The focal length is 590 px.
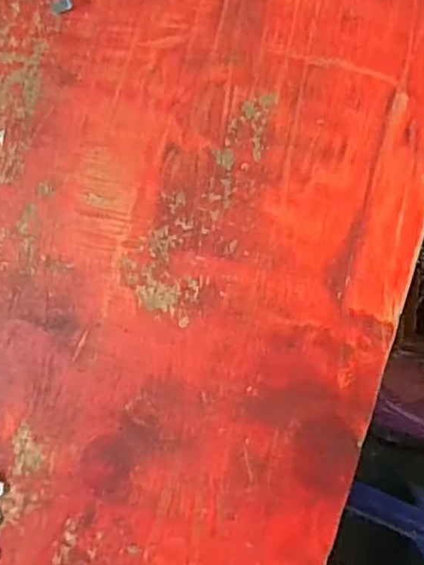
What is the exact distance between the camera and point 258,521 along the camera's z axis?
265mm

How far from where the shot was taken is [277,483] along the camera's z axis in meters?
0.26

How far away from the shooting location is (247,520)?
265 mm

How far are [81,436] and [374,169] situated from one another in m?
0.18

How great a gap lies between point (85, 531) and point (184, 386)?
3.07 inches

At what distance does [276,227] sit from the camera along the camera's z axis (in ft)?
0.88

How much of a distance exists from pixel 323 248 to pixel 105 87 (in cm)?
12.7

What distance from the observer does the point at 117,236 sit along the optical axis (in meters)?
0.27

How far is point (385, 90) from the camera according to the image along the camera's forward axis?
26.7 centimetres

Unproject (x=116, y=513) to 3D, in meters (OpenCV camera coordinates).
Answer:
(-0.043, 0.102, 0.271)

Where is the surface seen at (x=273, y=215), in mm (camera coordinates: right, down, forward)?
(28, -30, 268)

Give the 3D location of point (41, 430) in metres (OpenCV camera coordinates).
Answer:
(-0.078, 0.067, 0.274)

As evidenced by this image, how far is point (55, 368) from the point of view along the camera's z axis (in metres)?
0.28

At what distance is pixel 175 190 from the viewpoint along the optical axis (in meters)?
0.27

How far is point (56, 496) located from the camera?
10.73 inches

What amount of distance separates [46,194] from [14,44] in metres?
0.08

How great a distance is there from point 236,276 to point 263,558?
12.3 cm

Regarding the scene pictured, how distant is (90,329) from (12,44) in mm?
144
